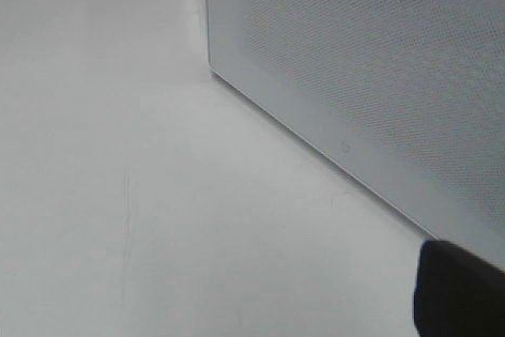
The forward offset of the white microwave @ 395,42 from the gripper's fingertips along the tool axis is 241mm.
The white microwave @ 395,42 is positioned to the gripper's right.
